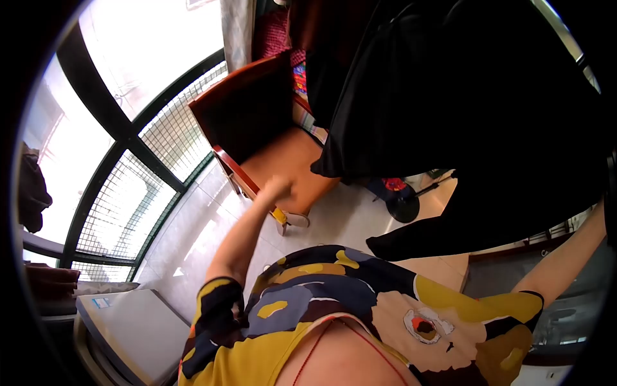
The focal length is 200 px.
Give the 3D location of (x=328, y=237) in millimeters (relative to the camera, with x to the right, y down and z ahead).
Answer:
(71, 272, 1480)

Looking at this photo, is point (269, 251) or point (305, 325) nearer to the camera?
point (305, 325)

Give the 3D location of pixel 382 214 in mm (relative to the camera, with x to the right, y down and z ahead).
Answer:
(522, 106, 1597)

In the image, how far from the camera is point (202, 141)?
1.179 metres

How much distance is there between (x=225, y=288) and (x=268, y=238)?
1.082 metres

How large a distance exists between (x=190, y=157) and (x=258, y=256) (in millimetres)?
872

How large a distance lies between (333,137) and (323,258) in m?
0.325

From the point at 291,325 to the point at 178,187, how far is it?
1.432m

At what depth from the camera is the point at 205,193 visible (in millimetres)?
1345

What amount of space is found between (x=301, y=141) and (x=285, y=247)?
0.739m

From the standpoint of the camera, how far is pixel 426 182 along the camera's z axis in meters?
1.761

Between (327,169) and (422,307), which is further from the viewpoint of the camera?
(327,169)

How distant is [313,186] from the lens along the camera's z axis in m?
1.026

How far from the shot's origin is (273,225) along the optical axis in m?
1.332

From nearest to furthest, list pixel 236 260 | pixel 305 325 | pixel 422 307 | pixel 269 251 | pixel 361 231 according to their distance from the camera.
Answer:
pixel 305 325 → pixel 422 307 → pixel 236 260 → pixel 269 251 → pixel 361 231

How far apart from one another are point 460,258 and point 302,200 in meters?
1.772

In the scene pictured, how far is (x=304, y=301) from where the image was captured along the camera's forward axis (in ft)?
0.703

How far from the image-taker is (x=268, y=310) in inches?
8.76

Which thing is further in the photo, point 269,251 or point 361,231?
point 361,231

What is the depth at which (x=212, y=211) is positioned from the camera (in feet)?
4.735

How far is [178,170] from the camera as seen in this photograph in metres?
1.105

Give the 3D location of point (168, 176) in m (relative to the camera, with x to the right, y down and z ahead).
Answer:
(-0.993, -0.168, 1.019)

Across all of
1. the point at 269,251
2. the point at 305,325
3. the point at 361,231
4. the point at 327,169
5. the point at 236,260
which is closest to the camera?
the point at 305,325
